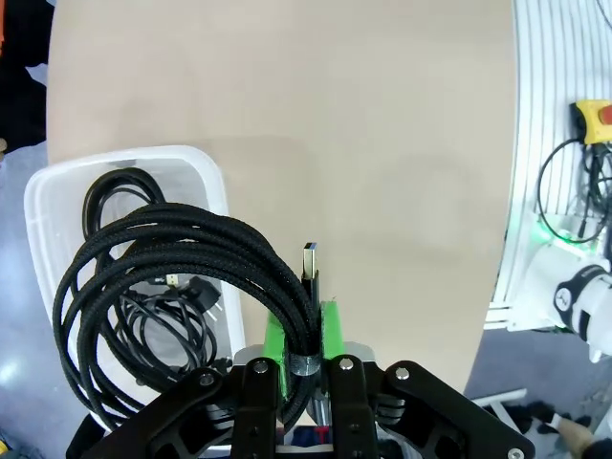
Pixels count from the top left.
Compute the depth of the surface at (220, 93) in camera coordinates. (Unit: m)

I'd say 0.349m.

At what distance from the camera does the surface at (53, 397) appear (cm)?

The surface at (53, 397) sits about 162.3cm away.

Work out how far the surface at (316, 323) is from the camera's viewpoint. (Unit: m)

It's about 0.139m away.

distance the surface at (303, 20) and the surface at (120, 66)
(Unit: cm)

Straight line: 22.0cm.

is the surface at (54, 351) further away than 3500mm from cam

no

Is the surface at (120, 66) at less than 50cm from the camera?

yes

